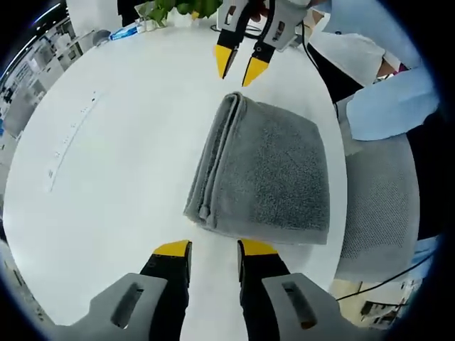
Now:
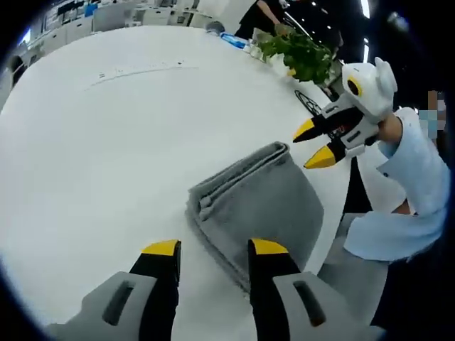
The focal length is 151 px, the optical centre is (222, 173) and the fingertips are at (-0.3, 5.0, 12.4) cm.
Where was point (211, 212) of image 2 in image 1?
[214, 216]
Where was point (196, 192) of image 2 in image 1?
[192, 211]
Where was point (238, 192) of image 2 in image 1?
[224, 178]
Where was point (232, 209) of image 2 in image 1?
[229, 196]
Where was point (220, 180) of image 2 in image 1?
[202, 181]
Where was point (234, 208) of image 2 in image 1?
[231, 194]
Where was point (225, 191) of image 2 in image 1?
[212, 188]
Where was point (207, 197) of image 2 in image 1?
[202, 207]
